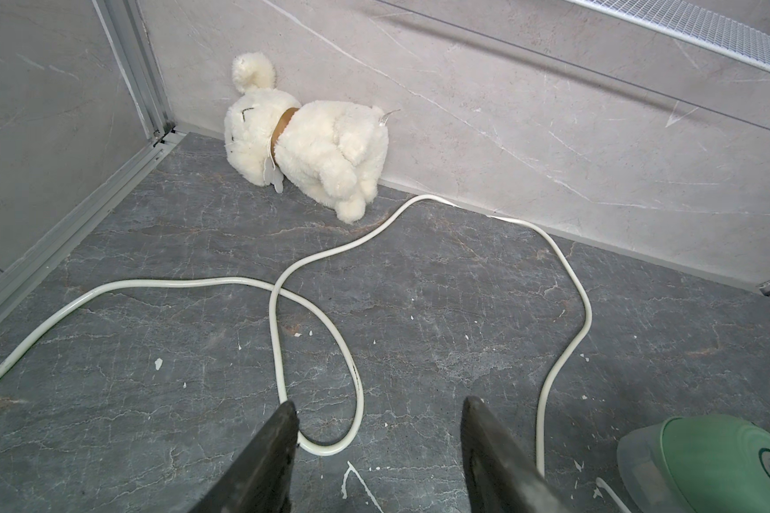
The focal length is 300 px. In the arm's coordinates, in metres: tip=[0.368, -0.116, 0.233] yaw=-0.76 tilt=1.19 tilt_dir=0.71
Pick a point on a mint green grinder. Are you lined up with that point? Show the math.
Mint green grinder: pixel (707, 471)
Spot straight below the gripper: (322, 484)
Offset right in the picture: about 0.306 m
Offset up in the picture: about 0.004 m
Picture right, in the arm's axes = (cos(yaw), sin(yaw)) = (cos(-0.76), sin(-0.76)) = (0.725, -0.689)
Picture up, in the arm's axes = (-sin(yaw), cos(yaw)) = (0.689, 0.725)
Move = offset right * picture right + offset up * picture up = 0.306 * (0.725, -0.689) + 0.004 * (0.689, 0.725) = (0.225, -0.208) m
Goal = tip + move = (0.368, -0.116) + (0.225, -0.208) = (0.593, -0.324) m
Length of the move = sqrt(0.225^2 + (-0.208)^2) = 0.306 m
Lined up (within 0.02 m)? 0.306 >= 0.02, so no
